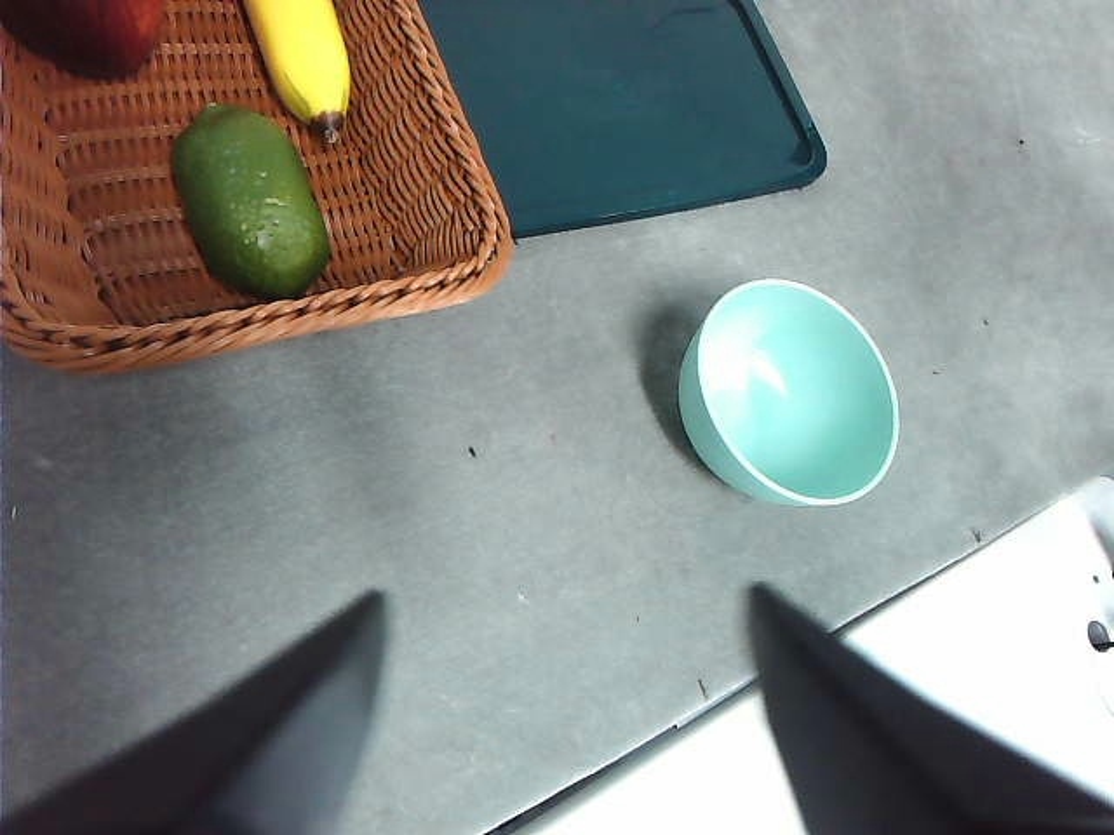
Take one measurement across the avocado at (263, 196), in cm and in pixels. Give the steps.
True size ≈ 4.8 cm
Edges: (189, 224), (306, 181)
Size in the image = √((306 - 189)² + (224 - 181)²) = 125 px
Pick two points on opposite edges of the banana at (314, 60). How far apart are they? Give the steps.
True size ≈ 3.6 cm
Edges: (270, 77), (345, 50)
Size in the image = √((345 - 270)² + (77 - 50)²) = 80 px
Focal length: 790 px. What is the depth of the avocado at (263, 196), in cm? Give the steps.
Distance = focal length · true size / size in the image = 790 · 4.8 / 125 = 30.3 cm
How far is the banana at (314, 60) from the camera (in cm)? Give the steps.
Distance = focal length · true size / size in the image = 790 · 3.6 / 80 = 35.5 cm
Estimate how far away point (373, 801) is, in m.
0.31
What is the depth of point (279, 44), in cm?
35.4
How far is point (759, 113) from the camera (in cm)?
52.8
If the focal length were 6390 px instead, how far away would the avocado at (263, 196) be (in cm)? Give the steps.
Distance = focal length · true size / size in the image = 6390 · 4.8 / 125 = 245.4 cm
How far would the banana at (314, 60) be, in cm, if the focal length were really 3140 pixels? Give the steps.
Distance = focal length · true size / size in the image = 3140 · 3.6 / 80 = 141.3 cm
